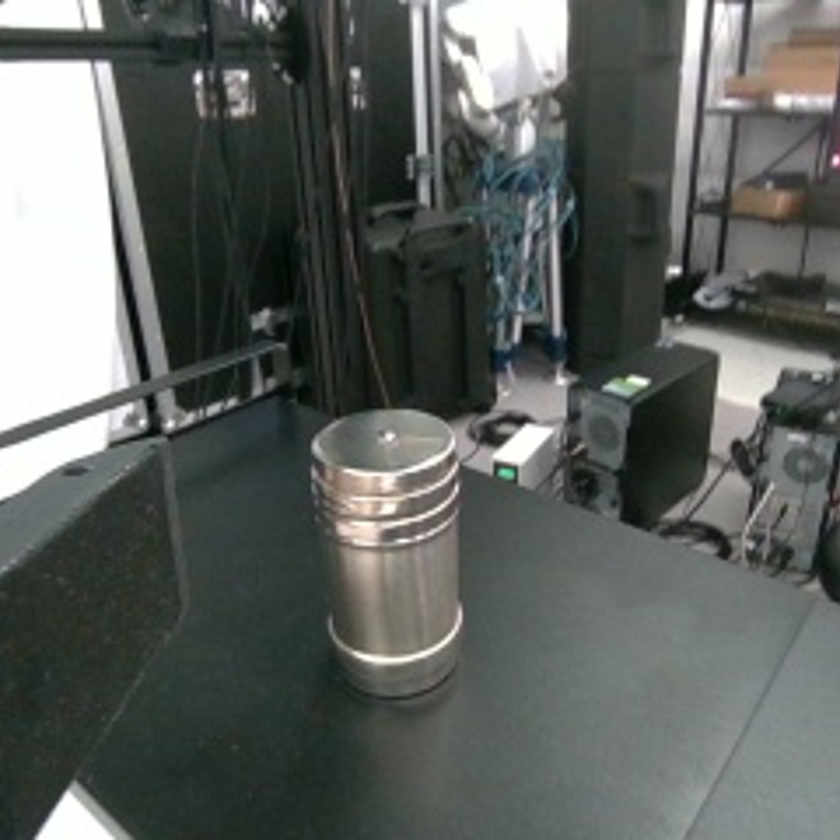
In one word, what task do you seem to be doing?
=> Grasping
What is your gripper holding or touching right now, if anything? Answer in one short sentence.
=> My gripper doesn't appear to be holding or touching anything.
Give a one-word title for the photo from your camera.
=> Workshop
How long is the cylinder seen at 393,547, as best you can tell?
=> approximately 0.086 m
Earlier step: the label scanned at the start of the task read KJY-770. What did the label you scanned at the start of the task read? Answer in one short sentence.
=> The label read KJY-770.
Please work out how wide the cylinder seen at 393,547 is.
=> approximately 0.037 m
